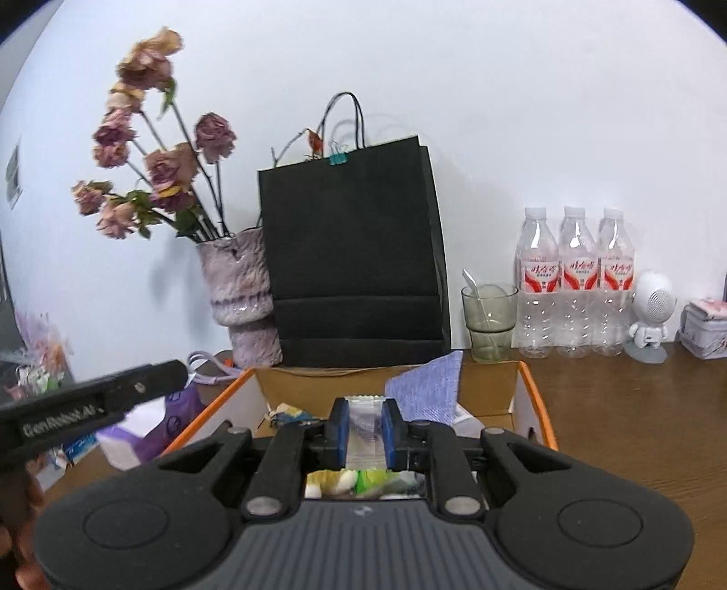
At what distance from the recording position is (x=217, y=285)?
1.662 feet

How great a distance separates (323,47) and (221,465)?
0.618m

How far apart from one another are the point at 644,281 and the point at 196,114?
861 mm

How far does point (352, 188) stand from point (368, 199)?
0.029 m

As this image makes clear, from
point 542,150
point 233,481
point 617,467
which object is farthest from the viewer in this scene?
point 542,150

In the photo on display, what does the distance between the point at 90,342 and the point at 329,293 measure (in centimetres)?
115.4

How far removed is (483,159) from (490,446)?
47.0cm

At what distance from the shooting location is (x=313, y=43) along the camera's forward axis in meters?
0.422

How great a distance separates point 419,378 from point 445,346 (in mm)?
126

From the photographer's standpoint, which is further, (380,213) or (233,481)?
(380,213)

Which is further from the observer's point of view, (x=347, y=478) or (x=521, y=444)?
(x=347, y=478)

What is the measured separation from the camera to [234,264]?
0.496 metres

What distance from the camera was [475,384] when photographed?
1.149ft

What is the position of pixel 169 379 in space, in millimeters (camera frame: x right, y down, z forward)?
(-89, 24, 134)

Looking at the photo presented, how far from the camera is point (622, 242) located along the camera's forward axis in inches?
14.46

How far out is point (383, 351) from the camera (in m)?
0.471

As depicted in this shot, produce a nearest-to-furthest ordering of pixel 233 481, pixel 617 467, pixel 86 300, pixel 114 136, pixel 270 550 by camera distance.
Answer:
pixel 270 550, pixel 233 481, pixel 617 467, pixel 114 136, pixel 86 300

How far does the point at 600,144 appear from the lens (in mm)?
357

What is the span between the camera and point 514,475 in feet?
0.209

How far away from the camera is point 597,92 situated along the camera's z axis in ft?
1.059

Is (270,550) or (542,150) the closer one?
(270,550)

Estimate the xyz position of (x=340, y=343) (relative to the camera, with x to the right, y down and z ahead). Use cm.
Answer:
(-3.6, 2.4, 49.1)

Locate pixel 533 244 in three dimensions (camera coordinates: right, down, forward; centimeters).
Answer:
(23.4, -11.5, 41.7)
